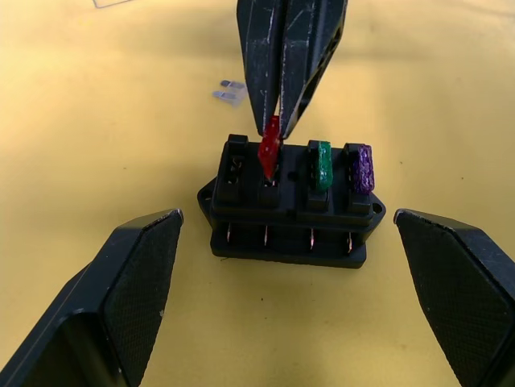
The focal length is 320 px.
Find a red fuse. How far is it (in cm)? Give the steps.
Location: (269, 153)
Edge pixels: (265, 177), (273, 115)
Span in pixels = √((273 − 265)² + (177 − 115)²) = 63 px
True span ≈ 2.2 cm
Distance from the camera = focal length × true span / span in pixels = 320 × 2.2 / 63 = 11.2 cm
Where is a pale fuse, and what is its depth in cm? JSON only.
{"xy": [227, 93], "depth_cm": 18.7}
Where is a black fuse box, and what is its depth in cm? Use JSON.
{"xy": [292, 201], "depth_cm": 11.4}
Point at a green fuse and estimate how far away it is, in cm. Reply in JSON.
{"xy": [322, 163], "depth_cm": 11.2}
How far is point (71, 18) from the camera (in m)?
0.238
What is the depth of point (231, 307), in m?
0.121
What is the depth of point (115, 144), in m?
0.168
